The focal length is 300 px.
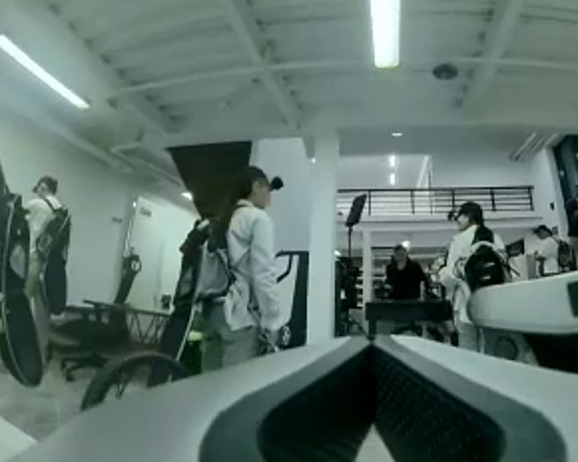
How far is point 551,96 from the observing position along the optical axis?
2119 millimetres

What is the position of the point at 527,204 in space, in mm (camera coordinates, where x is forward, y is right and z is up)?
(4516, 4445, 394)

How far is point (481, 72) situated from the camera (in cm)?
194.8

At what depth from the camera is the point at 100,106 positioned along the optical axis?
3122 millimetres

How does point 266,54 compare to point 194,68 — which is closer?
point 266,54

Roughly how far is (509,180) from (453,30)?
4.032m

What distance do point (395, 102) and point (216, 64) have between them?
1.824 metres

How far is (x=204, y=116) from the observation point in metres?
3.482

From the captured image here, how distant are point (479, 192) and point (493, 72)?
136.80 inches

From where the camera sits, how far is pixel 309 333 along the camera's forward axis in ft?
8.714

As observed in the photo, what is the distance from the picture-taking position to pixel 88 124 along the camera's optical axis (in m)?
3.661

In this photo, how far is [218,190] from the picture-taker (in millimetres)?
3943

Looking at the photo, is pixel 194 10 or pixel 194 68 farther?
pixel 194 68

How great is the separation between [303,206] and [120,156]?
9.069 feet

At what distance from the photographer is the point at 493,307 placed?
150mm

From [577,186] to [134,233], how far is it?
8.033 m

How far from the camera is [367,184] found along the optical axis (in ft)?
19.078

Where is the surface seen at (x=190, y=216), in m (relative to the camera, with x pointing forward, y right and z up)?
(5.488, -1.770, 0.244)

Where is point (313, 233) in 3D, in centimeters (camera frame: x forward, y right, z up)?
(283.7, 22.9, -3.1)

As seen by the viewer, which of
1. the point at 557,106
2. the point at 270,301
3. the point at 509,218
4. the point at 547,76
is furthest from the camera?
the point at 509,218

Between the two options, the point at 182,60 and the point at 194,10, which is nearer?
the point at 194,10

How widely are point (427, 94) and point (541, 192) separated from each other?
12.709ft

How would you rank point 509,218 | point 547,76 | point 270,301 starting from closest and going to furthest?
1. point 270,301
2. point 547,76
3. point 509,218
